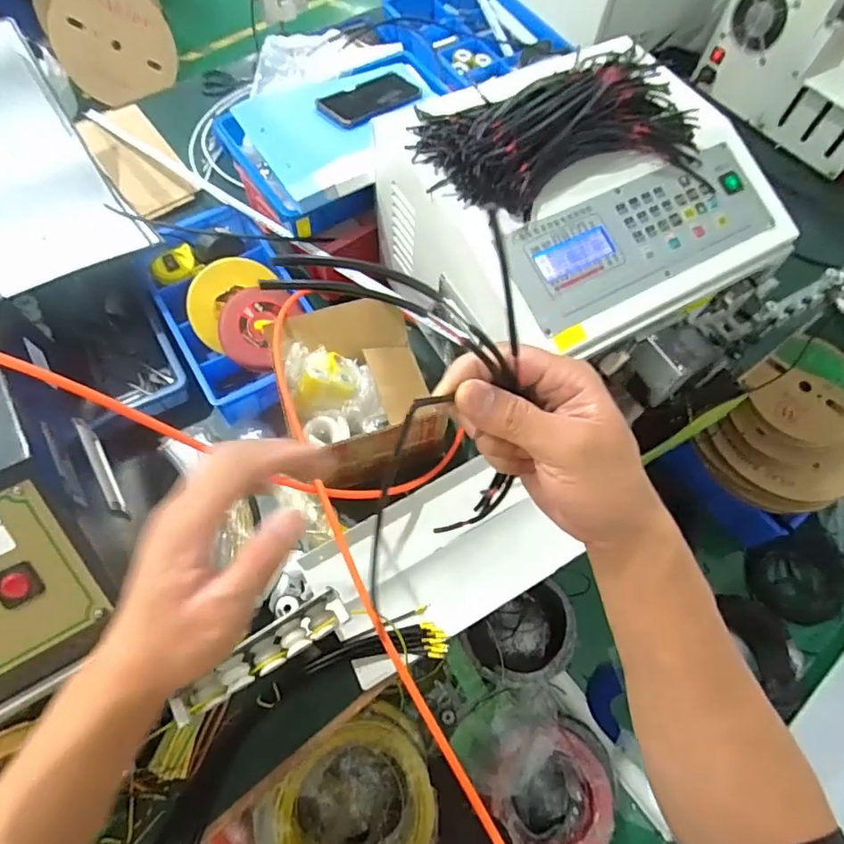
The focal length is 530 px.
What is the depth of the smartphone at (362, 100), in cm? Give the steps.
Edges: (327, 117), (415, 84)
Physical span parallel to the image plane ≈ 14.8 cm
Span in pixels = √((415 − 327)² + (117 − 84)²) = 94 px
Depth = focal length × physical span ÷ span in pixels = 530 × 14.8 ÷ 94 = 83.4 cm
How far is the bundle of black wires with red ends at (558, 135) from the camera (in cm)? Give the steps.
Edges: (413, 162), (688, 113)
Physical span parallel to the image plane ≈ 33.3 cm
Span in pixels = √((688 − 413)² + (162 − 113)²) = 279 px
Depth = focal length × physical span ÷ span in pixels = 530 × 33.3 ÷ 279 = 63.3 cm
